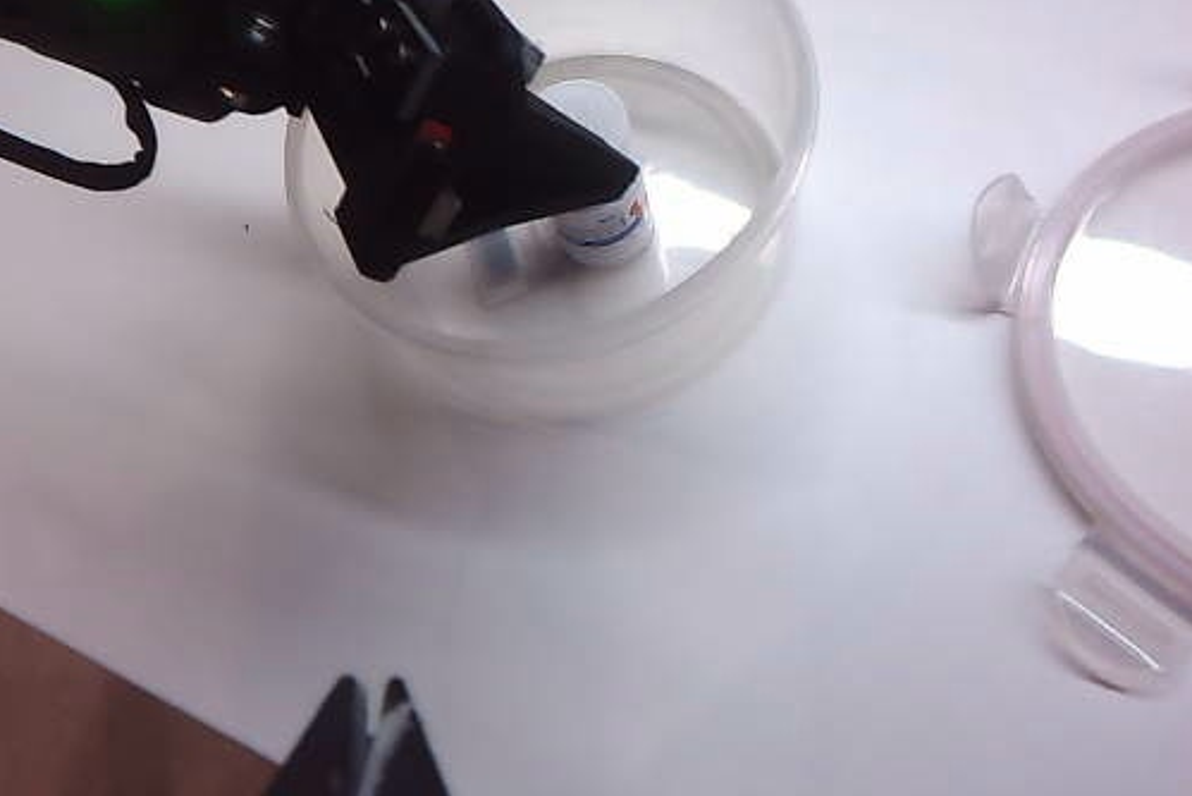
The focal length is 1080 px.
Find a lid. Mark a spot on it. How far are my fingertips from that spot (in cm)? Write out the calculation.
Where the fingertips would meet: pixel (363, 682), depth: about 9.6 cm
Lid: pixel (1107, 276), depth: about 31.5 cm
Forward = object depth - fingertip depth = 31.5 - 9.6 = 21.9 cm
Right of the fingertips: about 19.4 cm
Down from the fingertips: about -3.2 cm
Straight-line distance = sqrt(forward^2 + right^2 + down^2) = sqrt(21.9^2 + 19.4^2 + (-3.2)^2) = 29.4 cm
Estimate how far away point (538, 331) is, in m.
0.359
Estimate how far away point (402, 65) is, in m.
0.210
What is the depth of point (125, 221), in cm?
42.9
